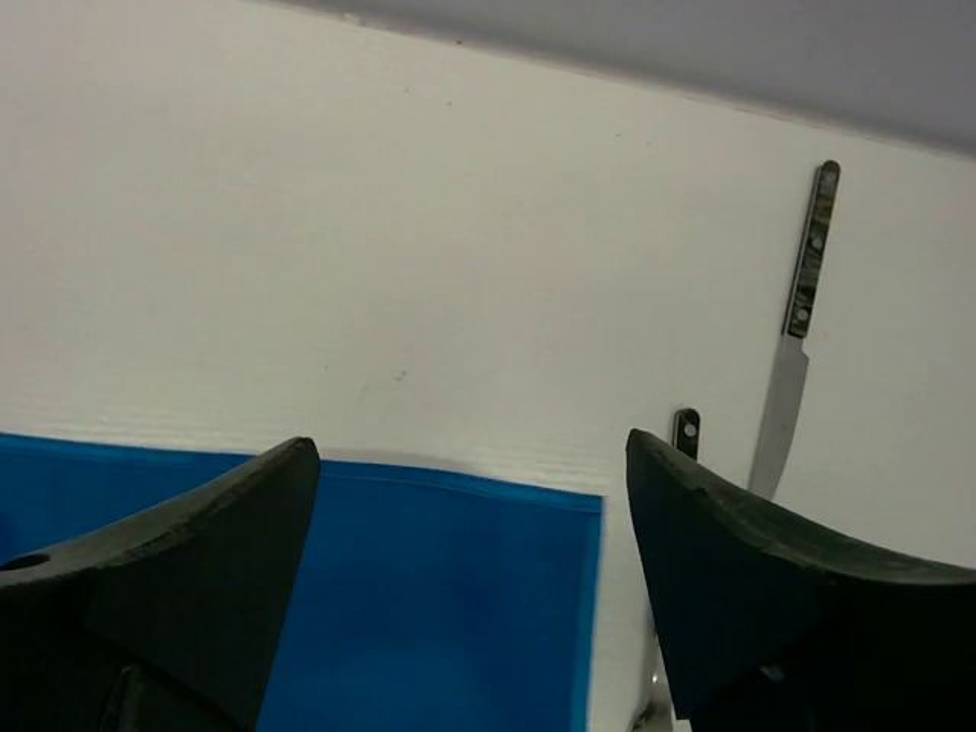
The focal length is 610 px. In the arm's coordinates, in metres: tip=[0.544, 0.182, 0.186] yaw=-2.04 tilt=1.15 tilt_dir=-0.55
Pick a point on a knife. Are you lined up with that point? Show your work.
Knife: at (781, 412)
Where the gripper would land if lowered vertically: (428, 492)
Error right in the image ~ 0.195 m
Error up in the image ~ 0.044 m
Image right, in the arm's axes = (cos(yaw), sin(yaw)) = (cos(-2.04), sin(-2.04)) = (-0.452, -0.892)
Image up, in the arm's axes = (-sin(yaw), cos(yaw)) = (0.892, -0.452)
Move = error right * image right + error up * image up = 0.195 * (-0.452, -0.892) + 0.044 * (0.892, -0.452) = (-0.049, -0.194) m
Target = tip + move = (0.544, 0.182) + (-0.049, -0.194) = (0.495, -0.012) m
Distance to move = sqrt((-0.049)**2 + (-0.194)**2) = 0.200 m
Lined up (within 0.02 m)? 0.200 >= 0.02, so no
